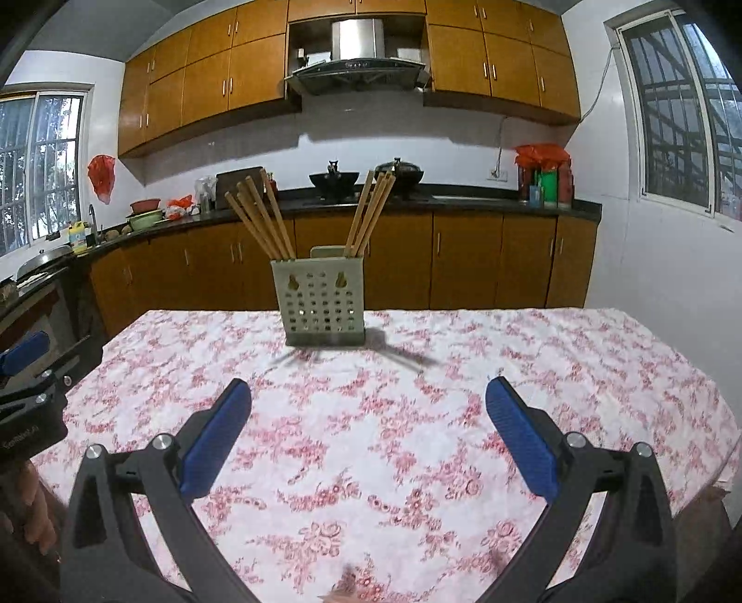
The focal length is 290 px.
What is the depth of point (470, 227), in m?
1.485
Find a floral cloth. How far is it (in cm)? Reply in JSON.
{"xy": [369, 461], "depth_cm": 24.9}
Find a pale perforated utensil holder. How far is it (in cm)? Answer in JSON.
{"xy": [320, 290], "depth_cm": 41.1}
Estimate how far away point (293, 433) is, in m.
0.282
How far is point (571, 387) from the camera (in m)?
0.314
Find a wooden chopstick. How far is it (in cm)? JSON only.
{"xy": [282, 227], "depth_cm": 37.2}
